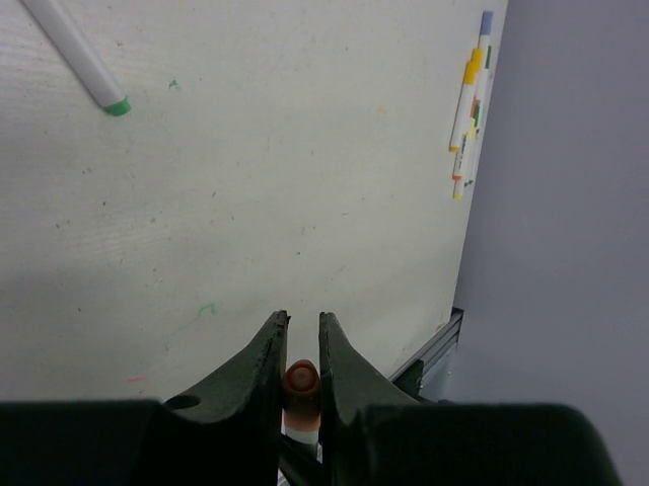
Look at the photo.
The estimated depth of the table at <254, 203> from the camera is 11.4 in.
The pen group at <469, 122> appears at a camera distance of 22.4 in.
In camera coordinates, the orange cap at <301, 383> has a depth of 4.6 in.
